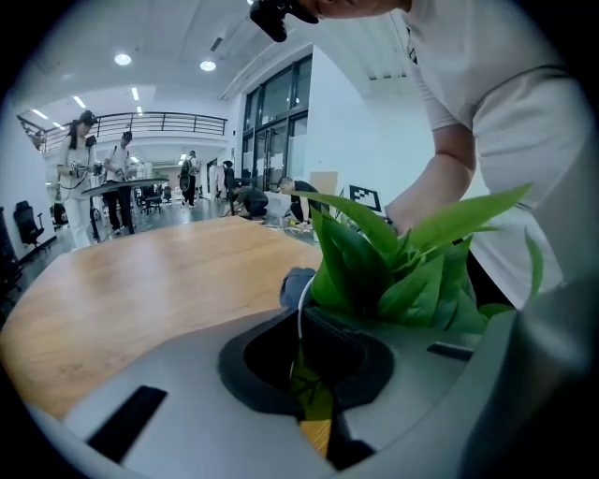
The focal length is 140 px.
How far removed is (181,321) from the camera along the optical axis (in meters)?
0.16

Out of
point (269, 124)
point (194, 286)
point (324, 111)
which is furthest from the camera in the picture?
point (269, 124)

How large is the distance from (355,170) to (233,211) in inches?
89.90

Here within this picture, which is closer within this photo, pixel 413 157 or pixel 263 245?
pixel 263 245

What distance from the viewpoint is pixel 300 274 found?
0.20 metres

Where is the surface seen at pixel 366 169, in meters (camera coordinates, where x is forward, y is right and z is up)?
(2.162, 1.149, 1.179)

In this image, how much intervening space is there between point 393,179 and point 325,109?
1952mm

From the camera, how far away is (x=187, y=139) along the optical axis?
389.5 cm

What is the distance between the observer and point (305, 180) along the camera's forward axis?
3.02 meters

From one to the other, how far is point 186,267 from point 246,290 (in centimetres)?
18.3

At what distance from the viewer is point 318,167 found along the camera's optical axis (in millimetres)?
2735

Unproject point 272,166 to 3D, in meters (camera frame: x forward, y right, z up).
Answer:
(4.013, -0.811, 2.179)

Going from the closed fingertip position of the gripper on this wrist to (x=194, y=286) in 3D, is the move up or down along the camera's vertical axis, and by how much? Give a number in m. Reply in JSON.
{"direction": "down", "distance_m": 0.042}

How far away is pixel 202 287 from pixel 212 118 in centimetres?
722.9

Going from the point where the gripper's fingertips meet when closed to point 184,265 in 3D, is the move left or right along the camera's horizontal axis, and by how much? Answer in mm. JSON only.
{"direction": "left", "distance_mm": 295}

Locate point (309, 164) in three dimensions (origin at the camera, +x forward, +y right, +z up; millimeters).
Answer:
(2854, 214, 1607)

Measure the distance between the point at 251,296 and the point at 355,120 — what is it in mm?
3022

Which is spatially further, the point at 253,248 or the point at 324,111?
the point at 324,111

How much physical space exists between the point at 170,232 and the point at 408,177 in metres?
2.72

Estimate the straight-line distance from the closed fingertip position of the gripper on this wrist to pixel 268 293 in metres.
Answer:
0.16

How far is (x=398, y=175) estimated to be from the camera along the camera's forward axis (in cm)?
185.4

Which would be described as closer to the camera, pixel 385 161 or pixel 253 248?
pixel 253 248

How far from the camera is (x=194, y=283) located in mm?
241

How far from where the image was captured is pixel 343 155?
235.2cm

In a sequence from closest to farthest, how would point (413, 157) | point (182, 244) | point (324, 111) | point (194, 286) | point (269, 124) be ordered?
point (194, 286)
point (182, 244)
point (413, 157)
point (324, 111)
point (269, 124)

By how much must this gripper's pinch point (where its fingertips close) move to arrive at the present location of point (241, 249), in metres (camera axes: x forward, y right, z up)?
(0.298, -0.181, 0.020)

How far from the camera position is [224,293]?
0.23 metres
